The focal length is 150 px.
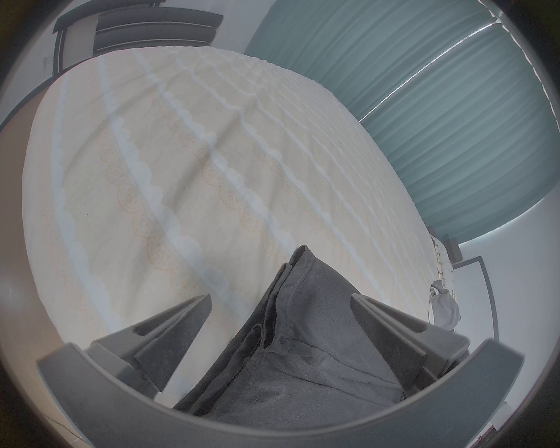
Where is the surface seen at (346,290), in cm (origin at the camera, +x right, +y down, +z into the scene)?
(7.4, 7.3, 15.2)

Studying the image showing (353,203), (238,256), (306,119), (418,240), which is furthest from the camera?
(418,240)

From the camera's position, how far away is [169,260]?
0.09 meters

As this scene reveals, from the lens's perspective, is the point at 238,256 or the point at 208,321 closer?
the point at 208,321

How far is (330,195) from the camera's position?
22.9 centimetres

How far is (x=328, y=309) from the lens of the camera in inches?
5.26

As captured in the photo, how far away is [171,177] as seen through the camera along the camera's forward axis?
4.28 inches

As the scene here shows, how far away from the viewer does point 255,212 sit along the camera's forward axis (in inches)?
5.74

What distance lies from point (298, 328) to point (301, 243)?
0.09m

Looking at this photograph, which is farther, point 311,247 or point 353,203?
point 353,203

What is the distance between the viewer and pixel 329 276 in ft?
0.47

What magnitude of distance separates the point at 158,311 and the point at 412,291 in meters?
0.53

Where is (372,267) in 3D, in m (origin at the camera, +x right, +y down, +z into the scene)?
(0.157, 0.073, 0.226)

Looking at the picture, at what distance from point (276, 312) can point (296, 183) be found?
0.15 m

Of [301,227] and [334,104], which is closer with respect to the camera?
[301,227]

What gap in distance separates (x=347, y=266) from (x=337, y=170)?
18.9 centimetres

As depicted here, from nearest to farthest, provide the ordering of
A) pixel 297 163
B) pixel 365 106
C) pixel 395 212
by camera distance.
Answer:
pixel 297 163, pixel 395 212, pixel 365 106

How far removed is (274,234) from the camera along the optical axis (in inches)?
5.82

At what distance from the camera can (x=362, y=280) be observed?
19.9cm

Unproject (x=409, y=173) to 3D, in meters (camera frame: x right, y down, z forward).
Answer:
(1.231, -0.481, 1.123)

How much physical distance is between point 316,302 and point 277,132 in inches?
9.37

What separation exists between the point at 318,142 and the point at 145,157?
294mm

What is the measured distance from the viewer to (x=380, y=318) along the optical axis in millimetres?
58
